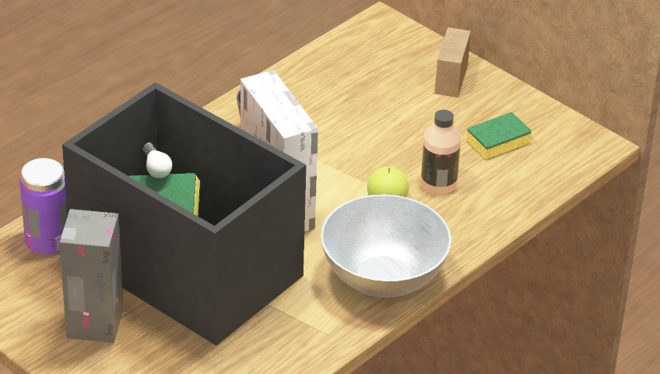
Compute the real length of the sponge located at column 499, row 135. About 0.3 ft.
